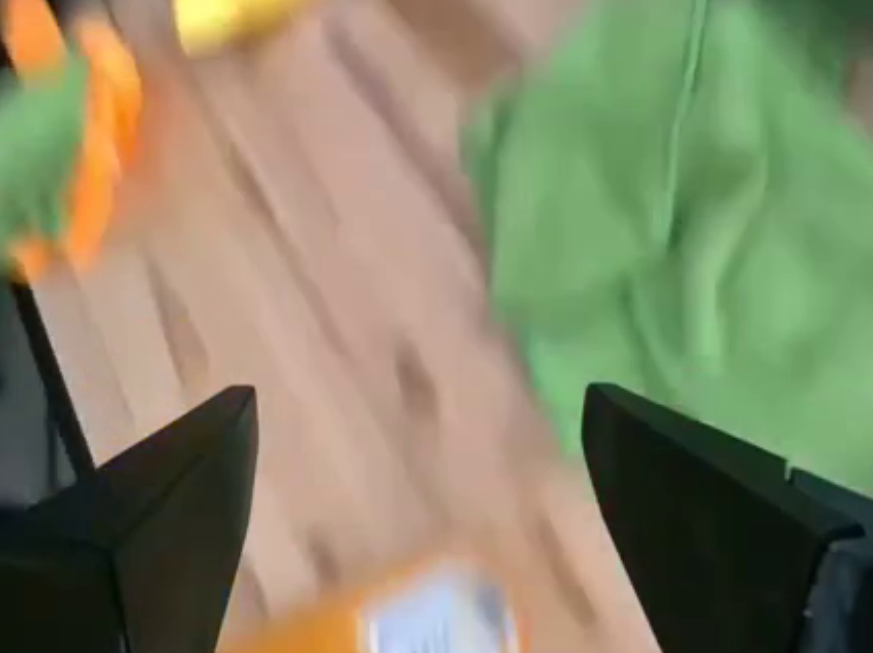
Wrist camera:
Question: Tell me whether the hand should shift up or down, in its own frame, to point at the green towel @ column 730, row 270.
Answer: In the gripper's frame, the vertical direction toward the green towel @ column 730, row 270 is down.

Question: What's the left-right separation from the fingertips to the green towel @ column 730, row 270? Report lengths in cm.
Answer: Measured sideways from the fingers, the position of the green towel @ column 730, row 270 is 14.8 cm to the right.

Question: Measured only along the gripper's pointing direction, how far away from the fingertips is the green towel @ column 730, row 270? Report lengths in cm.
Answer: The fingertips would draw level with the green towel @ column 730, row 270 after a forward move of 18.0 cm.

